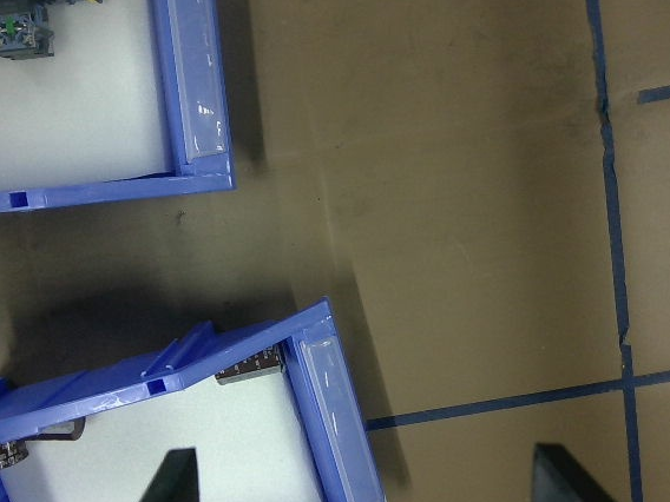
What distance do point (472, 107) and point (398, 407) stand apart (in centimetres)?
26.2

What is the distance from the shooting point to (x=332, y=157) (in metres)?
0.450

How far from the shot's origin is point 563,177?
0.455 meters

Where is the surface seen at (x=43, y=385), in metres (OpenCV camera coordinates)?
(-0.240, 0.111, 0.442)

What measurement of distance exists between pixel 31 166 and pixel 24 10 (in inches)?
4.60

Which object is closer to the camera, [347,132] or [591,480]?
[591,480]

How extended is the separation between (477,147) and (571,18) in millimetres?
123

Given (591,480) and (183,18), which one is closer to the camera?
(591,480)

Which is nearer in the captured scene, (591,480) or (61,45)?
(591,480)

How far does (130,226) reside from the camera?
17.93 inches

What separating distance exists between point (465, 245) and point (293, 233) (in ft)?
0.476

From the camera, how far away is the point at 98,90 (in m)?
0.428

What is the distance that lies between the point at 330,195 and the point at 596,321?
252 millimetres

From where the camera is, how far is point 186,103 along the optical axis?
0.377 m

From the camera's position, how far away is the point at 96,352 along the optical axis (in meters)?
0.470

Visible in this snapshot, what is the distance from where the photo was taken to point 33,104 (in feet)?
1.408

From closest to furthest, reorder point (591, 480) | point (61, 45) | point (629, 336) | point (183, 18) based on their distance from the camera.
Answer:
point (591, 480) < point (183, 18) < point (61, 45) < point (629, 336)

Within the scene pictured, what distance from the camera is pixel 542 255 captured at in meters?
0.463

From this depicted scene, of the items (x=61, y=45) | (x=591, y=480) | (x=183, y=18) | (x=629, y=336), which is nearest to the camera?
(x=591, y=480)

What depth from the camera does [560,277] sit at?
1.529ft

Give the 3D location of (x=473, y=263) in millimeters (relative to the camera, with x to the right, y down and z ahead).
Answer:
(117, 11, 463)

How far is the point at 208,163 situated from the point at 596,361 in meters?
0.366

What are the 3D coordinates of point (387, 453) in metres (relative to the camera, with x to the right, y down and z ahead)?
(0.047, 0.181, 0.485)
